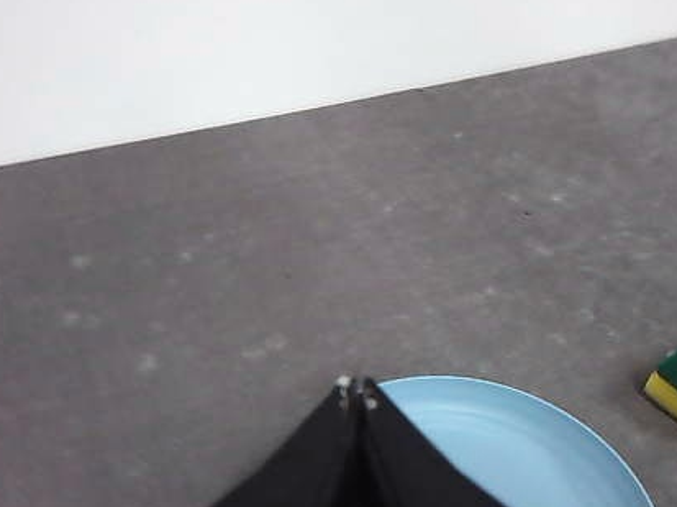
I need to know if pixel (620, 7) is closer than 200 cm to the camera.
Yes
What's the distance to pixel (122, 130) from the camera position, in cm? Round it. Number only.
77
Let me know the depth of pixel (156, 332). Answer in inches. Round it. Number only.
21
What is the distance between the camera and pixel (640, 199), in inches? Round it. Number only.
27
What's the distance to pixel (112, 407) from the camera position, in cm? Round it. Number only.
48
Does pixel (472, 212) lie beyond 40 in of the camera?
No
